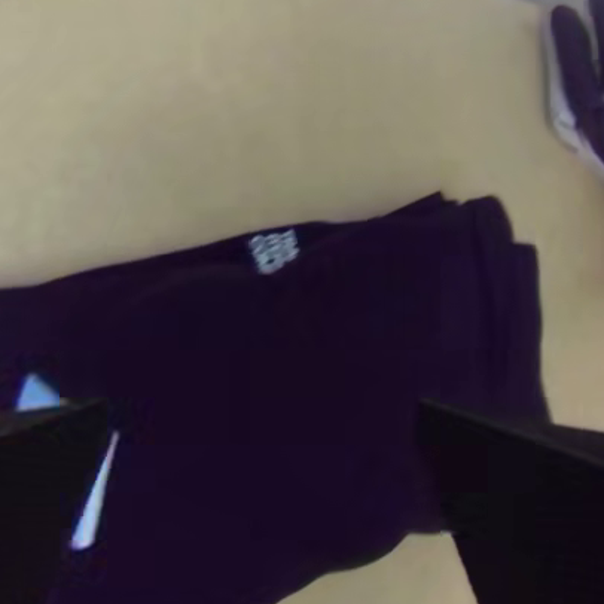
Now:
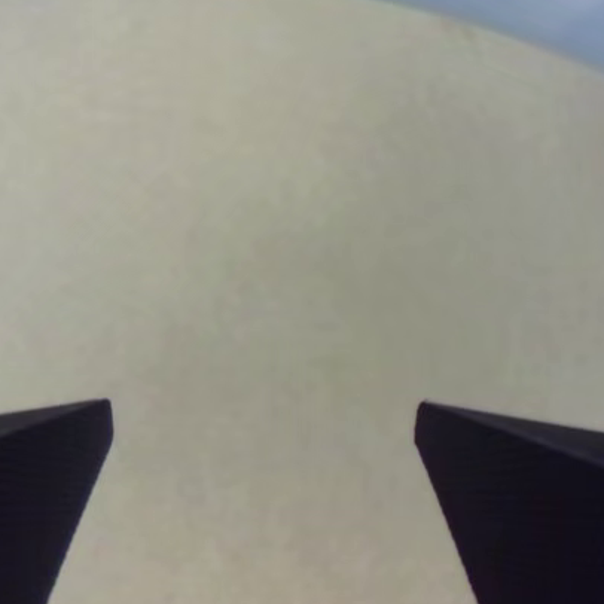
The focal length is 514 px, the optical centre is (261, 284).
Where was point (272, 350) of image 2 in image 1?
hidden
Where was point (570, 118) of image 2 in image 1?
[422, 48]
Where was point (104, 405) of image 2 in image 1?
on the gripper
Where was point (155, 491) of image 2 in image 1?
out of view
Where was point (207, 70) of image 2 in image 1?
out of view
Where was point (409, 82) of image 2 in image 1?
[183, 49]
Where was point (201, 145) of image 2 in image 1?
out of view
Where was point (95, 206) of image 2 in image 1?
out of view
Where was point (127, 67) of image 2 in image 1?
out of view
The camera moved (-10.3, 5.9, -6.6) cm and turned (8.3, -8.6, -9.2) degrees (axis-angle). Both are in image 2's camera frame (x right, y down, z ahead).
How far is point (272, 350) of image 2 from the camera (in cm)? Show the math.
Match in image 1: hidden, so can't triangulate
Estimated depth ≈ 30.7 cm
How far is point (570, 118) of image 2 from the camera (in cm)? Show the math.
Match in image 1: (422, 48)
Lens distortion: too large to triangulate
Estimated depth ≈ 43.9 cm
